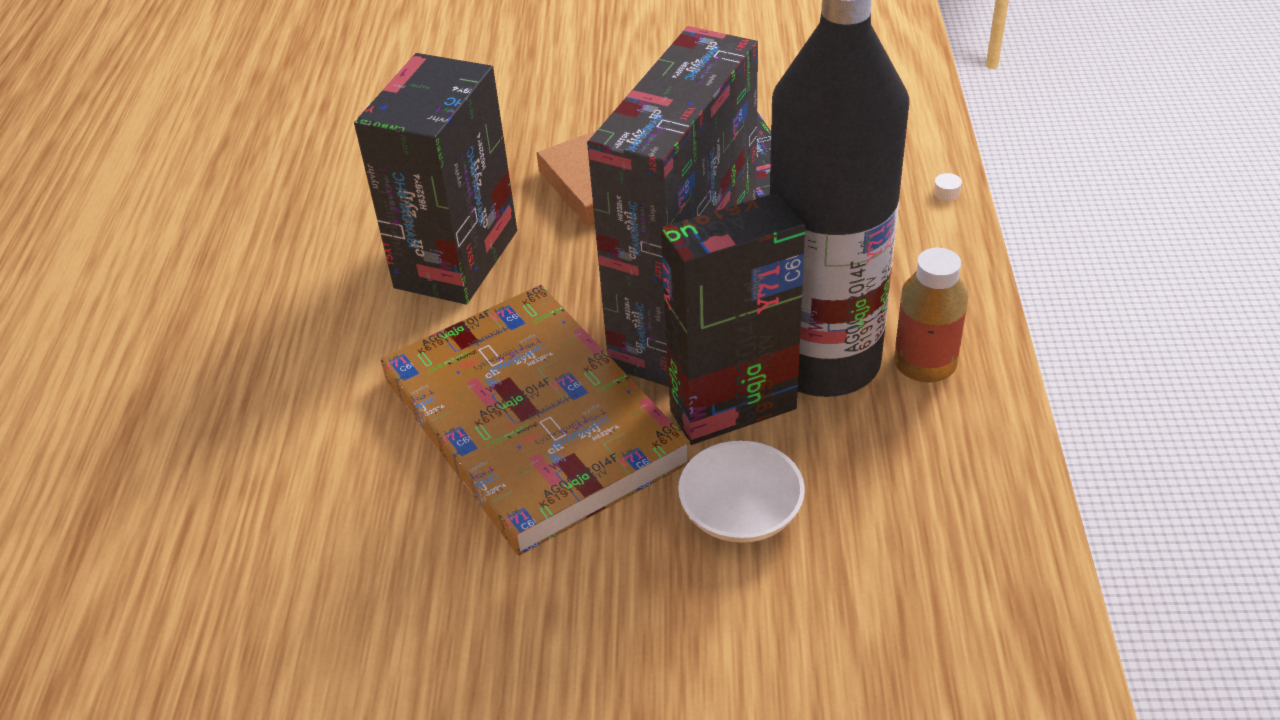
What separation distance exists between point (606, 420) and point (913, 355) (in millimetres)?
232

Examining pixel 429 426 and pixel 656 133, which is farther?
pixel 429 426

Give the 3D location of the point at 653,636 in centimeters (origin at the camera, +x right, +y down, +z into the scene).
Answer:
(0.9, 17.6, 85.2)

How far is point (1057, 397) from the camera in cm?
226.6

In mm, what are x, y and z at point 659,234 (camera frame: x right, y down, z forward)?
(13, -85, 904)

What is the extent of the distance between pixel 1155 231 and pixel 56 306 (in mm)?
2076

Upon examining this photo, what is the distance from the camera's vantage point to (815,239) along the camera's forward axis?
891mm

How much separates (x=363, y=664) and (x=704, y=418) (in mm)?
287

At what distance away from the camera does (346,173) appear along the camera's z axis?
122.3 centimetres

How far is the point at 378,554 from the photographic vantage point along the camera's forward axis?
0.910m

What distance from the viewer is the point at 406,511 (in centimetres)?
93.5

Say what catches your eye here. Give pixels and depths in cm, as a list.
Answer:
- bowl (741, 491): 92.8 cm

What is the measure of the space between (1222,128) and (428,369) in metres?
2.300

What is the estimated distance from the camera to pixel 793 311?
2.996 ft

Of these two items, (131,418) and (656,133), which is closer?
(656,133)

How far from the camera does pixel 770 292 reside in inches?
35.11

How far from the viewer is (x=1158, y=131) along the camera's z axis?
278.6 centimetres

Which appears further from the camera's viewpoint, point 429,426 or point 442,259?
point 442,259
